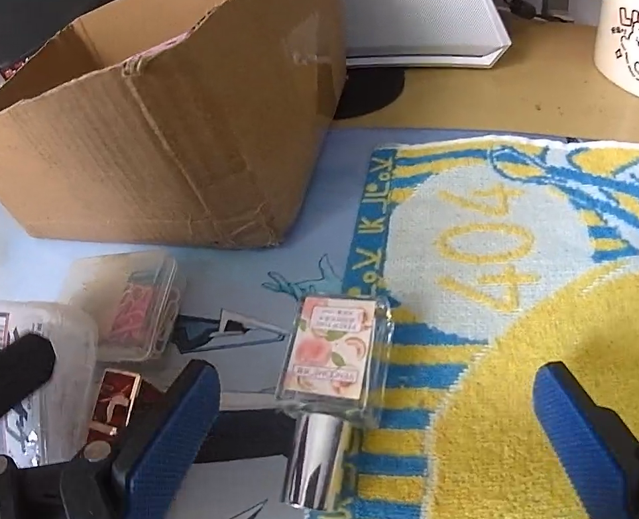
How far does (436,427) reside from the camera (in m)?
0.127

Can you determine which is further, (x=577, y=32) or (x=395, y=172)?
(x=577, y=32)

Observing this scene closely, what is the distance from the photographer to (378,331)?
134mm

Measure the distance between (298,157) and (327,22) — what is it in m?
0.084

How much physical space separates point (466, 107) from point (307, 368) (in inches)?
7.57

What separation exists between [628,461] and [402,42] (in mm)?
280

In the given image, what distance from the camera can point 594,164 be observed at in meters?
0.176

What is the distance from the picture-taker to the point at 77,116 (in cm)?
13.3

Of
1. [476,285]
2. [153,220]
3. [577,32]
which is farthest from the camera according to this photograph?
[577,32]

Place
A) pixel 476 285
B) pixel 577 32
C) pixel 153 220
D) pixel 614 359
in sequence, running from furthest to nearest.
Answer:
pixel 577 32 > pixel 153 220 > pixel 476 285 > pixel 614 359

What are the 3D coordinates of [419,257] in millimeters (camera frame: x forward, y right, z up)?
(170, 42, 1)

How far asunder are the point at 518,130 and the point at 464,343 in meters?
0.141

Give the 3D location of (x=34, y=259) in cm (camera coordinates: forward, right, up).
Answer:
(24.6, -21.1, -0.1)

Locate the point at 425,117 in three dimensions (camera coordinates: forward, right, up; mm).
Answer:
(233, 63, 87)

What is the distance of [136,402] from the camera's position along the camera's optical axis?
0.139 meters

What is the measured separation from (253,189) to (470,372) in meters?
0.109

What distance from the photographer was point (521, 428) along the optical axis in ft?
0.386

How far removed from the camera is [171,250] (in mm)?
210

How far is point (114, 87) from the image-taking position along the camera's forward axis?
4.58 inches

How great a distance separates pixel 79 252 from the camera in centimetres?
23.4

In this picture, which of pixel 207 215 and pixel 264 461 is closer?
pixel 264 461

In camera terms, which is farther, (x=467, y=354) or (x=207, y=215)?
(x=207, y=215)

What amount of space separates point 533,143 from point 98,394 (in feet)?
0.795
